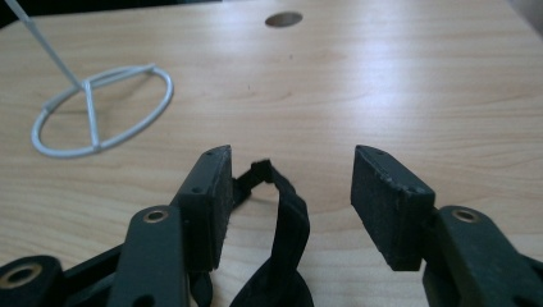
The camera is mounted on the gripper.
Pick the nearer of the spot at (x=153, y=156) and the spot at (x=246, y=244).
the spot at (x=246, y=244)
the spot at (x=319, y=289) vs the spot at (x=31, y=58), which is further away
the spot at (x=31, y=58)
depth of the spot at (x=520, y=56)
[inches] Round it.
9 inches
What's the camera's distance to the spot at (x=368, y=96)? [inches] Round it.
9 inches
Is the spot at (x=274, y=276) out past 2 inches from the camera? Reply YES or NO.
YES
Please compute the straight-line distance between the spot at (x=31, y=58) and the spot at (x=246, y=244). [inches] Round it.
18 inches
